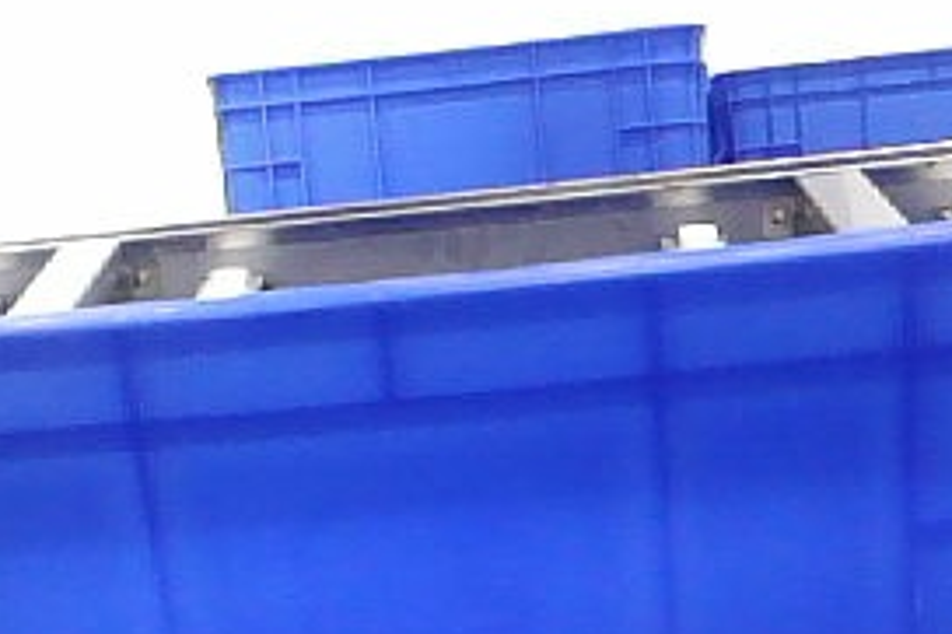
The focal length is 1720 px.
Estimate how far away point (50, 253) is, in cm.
114.0
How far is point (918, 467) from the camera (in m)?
0.454
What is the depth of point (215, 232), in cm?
113.0
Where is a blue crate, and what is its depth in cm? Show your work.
Pixel: (593, 106)
Edge pixels: (221, 143), (705, 94)
Size in pixels = √((705 − 221)² + (143 − 94)²) = 486 px
Real size ≈ 41.6 cm
Depth = focal length × real size ÷ size in pixels = 1720 × 41.6 ÷ 486 = 147.2 cm
